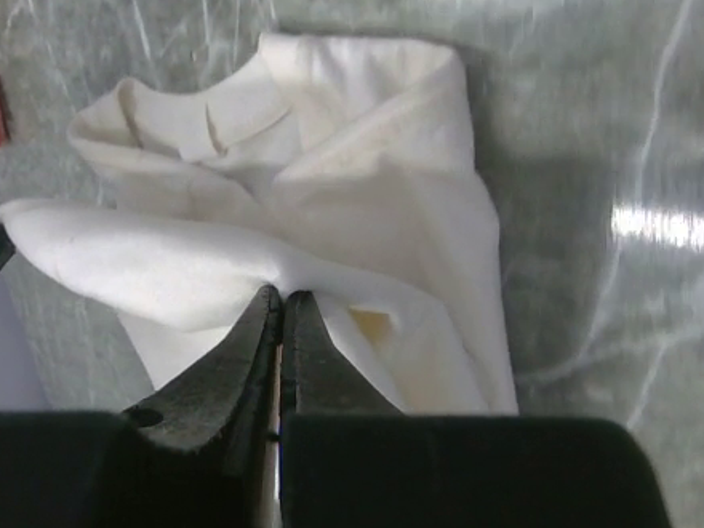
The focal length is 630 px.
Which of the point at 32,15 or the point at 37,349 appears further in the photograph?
the point at 37,349

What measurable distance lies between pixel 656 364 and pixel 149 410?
6.52 inches

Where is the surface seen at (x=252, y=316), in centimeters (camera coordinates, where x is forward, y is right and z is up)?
(11.9, -1.9, -1.0)

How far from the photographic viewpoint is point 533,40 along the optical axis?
0.589 feet

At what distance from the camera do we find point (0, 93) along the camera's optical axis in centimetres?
50.3

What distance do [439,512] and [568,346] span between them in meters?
0.195

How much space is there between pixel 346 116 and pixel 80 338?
47.1 cm

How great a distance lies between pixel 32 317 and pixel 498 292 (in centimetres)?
64.6

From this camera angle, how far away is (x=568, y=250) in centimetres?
20.0

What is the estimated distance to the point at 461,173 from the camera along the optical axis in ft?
0.653

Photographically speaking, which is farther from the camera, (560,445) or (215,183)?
(215,183)

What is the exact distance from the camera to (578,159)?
186 millimetres

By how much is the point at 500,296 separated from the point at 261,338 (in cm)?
12.4

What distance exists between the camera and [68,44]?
0.382m

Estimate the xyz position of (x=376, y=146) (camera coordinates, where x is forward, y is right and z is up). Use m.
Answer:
(0.209, 0.008, 0.039)

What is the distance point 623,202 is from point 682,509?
102mm

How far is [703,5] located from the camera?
0.489 feet

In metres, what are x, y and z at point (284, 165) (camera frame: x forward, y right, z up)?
(0.264, -0.029, 0.042)

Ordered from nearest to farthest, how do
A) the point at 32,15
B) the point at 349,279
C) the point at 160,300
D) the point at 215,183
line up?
the point at 349,279, the point at 160,300, the point at 215,183, the point at 32,15

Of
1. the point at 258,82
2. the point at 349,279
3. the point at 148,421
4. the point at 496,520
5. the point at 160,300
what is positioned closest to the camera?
the point at 496,520

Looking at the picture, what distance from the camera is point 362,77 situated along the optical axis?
0.215 m

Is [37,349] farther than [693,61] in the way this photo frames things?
Yes

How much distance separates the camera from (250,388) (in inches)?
3.39
